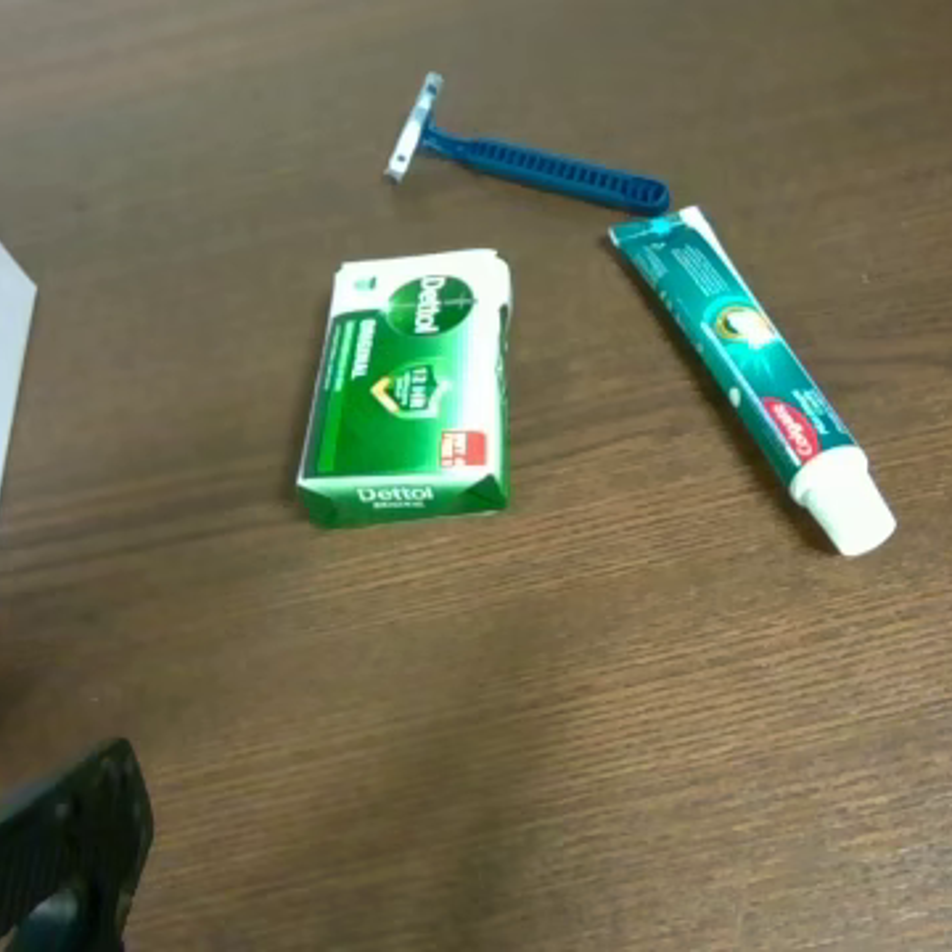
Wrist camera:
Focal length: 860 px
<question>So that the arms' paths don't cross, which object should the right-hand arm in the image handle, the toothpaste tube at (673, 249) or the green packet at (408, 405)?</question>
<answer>The toothpaste tube.</answer>
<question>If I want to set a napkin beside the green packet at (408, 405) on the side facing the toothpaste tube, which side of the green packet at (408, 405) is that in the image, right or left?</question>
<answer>Right.</answer>
